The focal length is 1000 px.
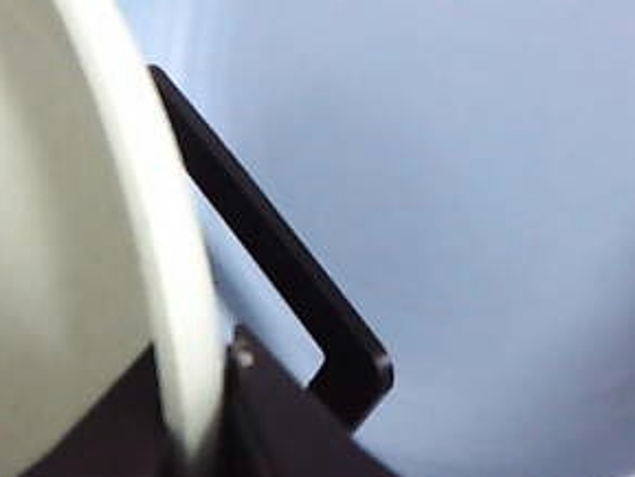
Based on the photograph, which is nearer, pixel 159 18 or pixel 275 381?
pixel 275 381

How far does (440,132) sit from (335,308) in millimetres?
59

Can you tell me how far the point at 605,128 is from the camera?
0.799 feet

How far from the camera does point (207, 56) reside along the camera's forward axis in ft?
0.968

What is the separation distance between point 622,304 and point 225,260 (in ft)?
0.346

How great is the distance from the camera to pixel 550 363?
0.251 metres

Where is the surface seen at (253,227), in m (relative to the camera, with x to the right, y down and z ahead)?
(-0.016, -0.003, 0.250)

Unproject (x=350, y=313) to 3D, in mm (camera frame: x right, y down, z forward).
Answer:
(8, 17, 238)

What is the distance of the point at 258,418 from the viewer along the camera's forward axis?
10.4 centimetres

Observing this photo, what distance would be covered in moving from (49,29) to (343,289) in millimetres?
156

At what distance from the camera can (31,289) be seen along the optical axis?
5.81 inches

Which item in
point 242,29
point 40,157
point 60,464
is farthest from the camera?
point 242,29

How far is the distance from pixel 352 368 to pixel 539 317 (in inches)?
1.93

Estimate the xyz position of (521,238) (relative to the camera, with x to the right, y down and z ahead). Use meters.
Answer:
(0.050, 0.000, 0.256)

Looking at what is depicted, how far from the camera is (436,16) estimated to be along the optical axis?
0.264m

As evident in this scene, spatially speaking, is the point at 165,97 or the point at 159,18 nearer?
the point at 165,97

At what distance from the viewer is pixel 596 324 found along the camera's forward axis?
0.245m

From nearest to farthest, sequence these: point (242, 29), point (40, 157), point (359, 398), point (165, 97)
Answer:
1. point (40, 157)
2. point (359, 398)
3. point (165, 97)
4. point (242, 29)

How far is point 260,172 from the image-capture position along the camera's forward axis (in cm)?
29.1

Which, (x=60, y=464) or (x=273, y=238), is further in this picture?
(x=273, y=238)

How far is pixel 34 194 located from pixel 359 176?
0.467 ft

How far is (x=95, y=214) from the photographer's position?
5.44 inches

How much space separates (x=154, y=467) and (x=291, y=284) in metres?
0.151
